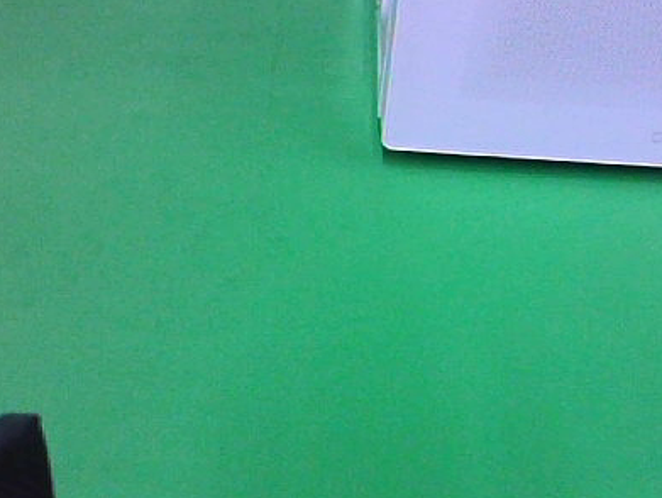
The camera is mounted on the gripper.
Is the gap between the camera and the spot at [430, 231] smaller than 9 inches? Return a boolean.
False
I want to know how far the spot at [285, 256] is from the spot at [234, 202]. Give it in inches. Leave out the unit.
2.1
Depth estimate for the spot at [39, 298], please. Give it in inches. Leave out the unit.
18.0
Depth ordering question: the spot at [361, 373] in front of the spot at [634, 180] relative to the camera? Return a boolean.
True
